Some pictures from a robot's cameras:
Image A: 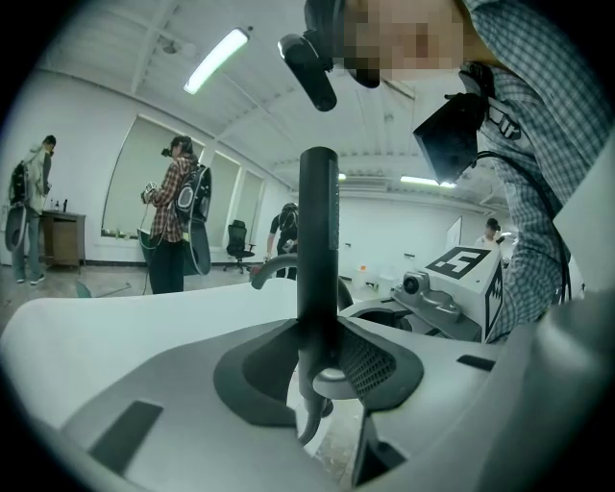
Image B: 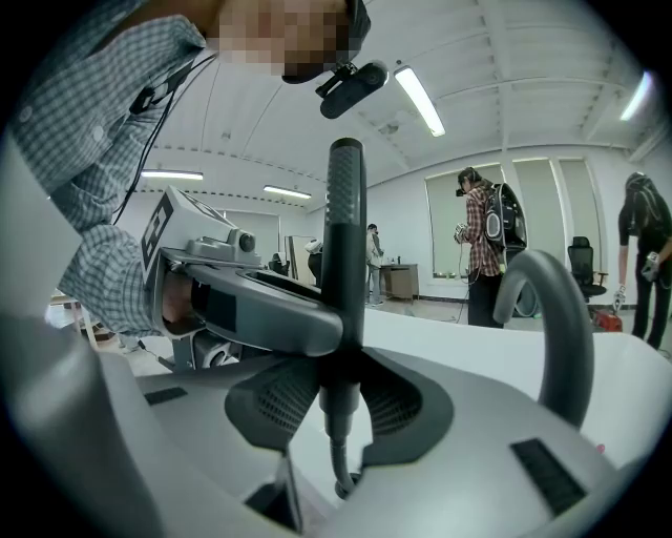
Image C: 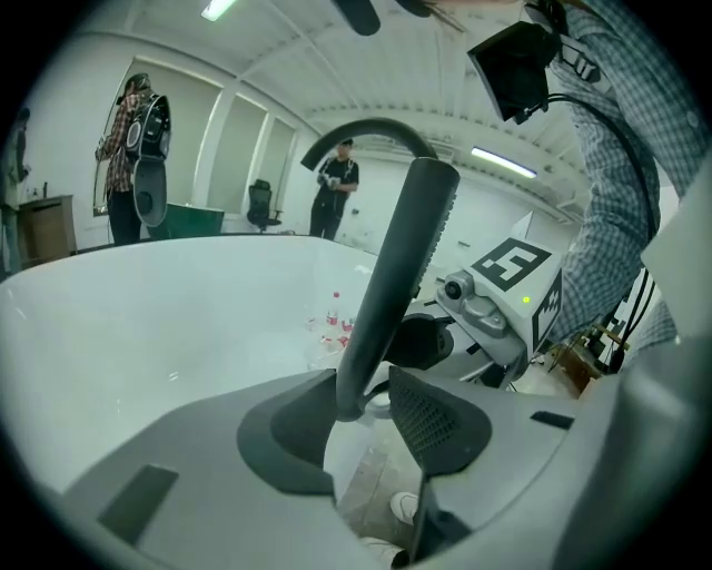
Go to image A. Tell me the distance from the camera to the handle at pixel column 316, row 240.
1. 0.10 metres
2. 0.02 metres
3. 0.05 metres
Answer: 1.
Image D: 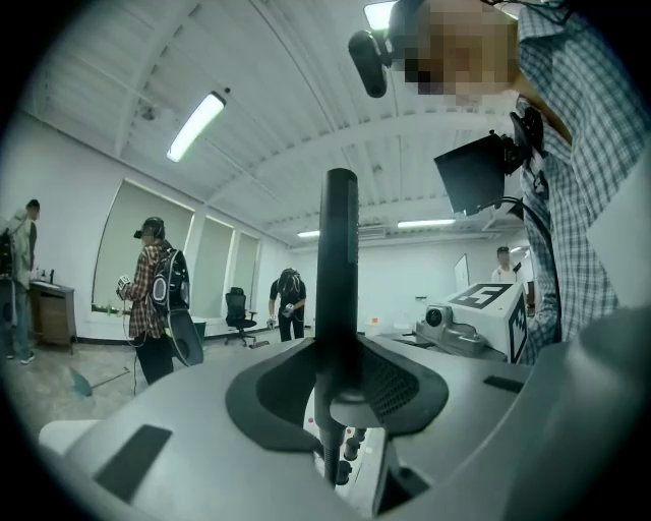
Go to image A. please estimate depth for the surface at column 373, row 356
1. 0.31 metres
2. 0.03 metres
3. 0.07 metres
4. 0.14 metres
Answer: 3.
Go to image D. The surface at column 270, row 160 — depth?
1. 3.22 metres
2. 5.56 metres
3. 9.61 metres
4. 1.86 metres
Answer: 4.
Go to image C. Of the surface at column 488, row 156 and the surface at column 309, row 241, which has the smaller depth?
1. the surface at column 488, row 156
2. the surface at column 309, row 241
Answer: 2.
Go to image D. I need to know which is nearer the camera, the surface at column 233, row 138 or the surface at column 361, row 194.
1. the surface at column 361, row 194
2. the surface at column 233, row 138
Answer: 2.
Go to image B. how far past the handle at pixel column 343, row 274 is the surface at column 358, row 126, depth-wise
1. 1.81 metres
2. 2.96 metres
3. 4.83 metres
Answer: 1.
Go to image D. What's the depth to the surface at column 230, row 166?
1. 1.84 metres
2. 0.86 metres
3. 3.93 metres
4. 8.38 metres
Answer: 1.
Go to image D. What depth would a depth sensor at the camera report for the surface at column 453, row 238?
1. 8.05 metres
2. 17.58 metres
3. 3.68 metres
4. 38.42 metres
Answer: 3.
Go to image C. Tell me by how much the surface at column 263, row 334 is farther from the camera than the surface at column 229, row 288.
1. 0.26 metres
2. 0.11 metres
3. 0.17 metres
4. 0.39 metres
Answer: 3.
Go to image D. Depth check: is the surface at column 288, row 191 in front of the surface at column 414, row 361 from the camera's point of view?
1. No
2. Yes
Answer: 1.
